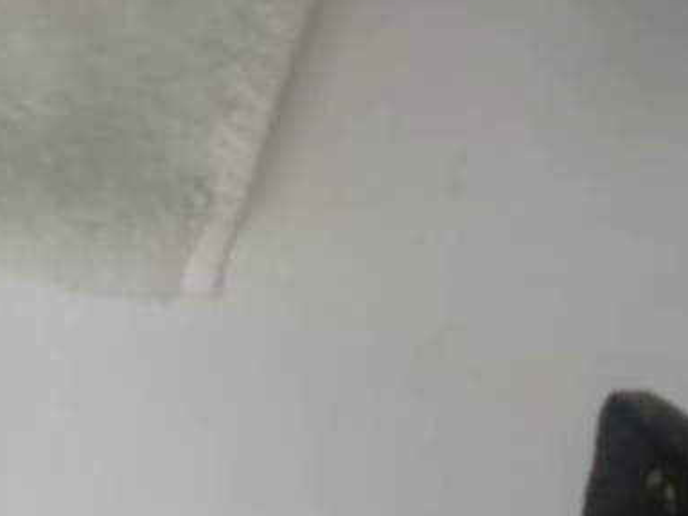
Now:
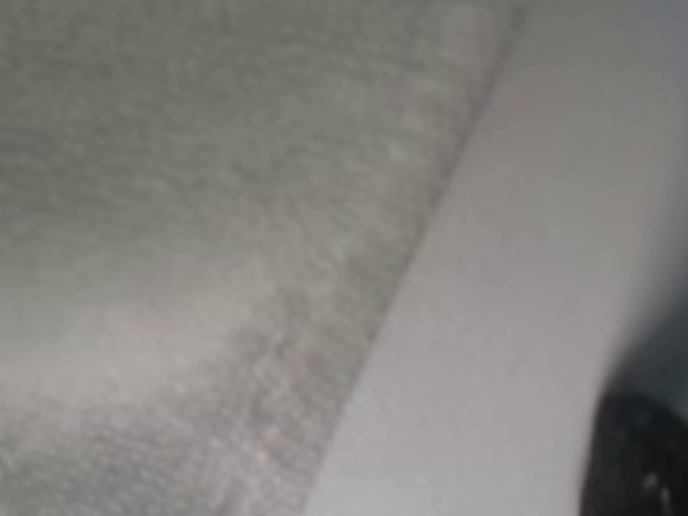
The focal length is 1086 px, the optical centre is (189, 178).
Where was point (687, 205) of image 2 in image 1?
[545, 3]
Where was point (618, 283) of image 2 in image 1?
[500, 57]
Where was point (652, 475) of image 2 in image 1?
on the gripper
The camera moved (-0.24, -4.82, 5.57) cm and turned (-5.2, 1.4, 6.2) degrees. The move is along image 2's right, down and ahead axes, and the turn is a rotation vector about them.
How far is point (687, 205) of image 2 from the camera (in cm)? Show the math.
Same point in image 1: (545, 3)
Lens distortion: too large to triangulate
Depth ≈ 10.4 cm
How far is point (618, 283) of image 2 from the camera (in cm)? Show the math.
Same point in image 1: (500, 57)
Lens distortion: small
Corrected for the turn = (500, 57) rotated by (5.2, -1.4, -6.2) degrees = (456, -75)
Parallax in y = -75 - 283 = -358 px
Pixels from centre = -75 - 178 = -253 px
Depth = (focal length × move down - pixels from centre × move ahead) / parallax = (1086 × (-4.82) - (-253) × 5.57) / (-358) = (-5234.52 - (-1409.21)) / (-358) = -3825.31 / (-358) = 10.7 cm
